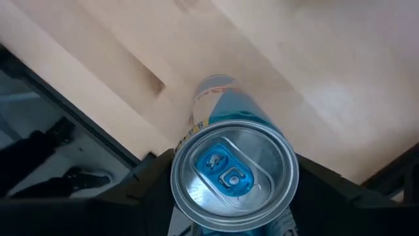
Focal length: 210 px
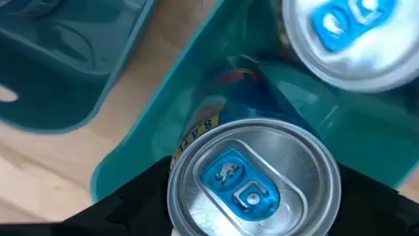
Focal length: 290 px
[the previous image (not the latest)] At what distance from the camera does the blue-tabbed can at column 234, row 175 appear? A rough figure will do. 84 mm.
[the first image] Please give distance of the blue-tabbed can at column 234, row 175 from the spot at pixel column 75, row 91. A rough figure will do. 229 mm.
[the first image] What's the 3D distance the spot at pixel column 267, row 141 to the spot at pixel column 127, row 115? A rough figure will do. 199 mm.
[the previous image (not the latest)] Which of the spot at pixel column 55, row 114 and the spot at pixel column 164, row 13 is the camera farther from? The spot at pixel column 55, row 114.
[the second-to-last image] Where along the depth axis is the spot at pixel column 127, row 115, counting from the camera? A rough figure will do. 244 mm.
